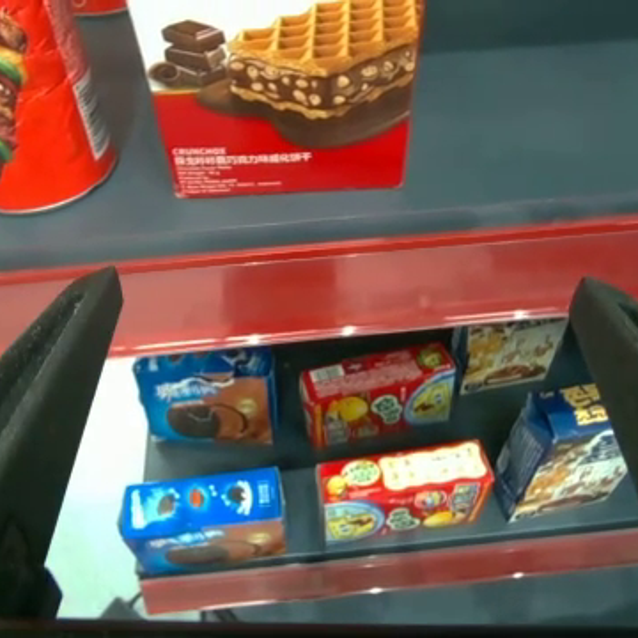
1. If I push the red shelf lip near (560,555) from its left side, will it move toward the centre or away from the centre of the photo?
away from the centre
2. Scanning the photo from its right edge to its left, does the centre come before or after the red box near (419,488)?
after
